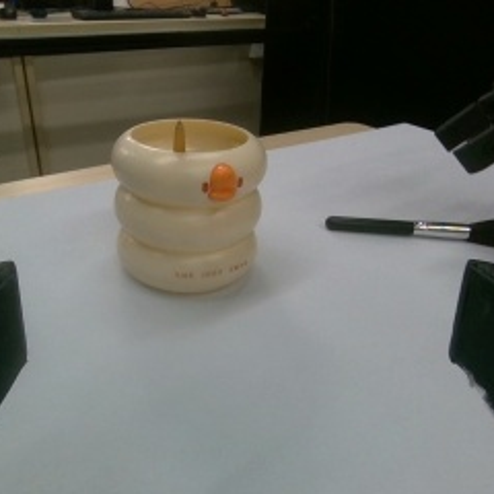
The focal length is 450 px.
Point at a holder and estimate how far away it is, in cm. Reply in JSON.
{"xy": [188, 206], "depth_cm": 26.9}
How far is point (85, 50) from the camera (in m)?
1.085
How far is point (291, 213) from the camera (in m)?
0.423
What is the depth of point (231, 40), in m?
1.295
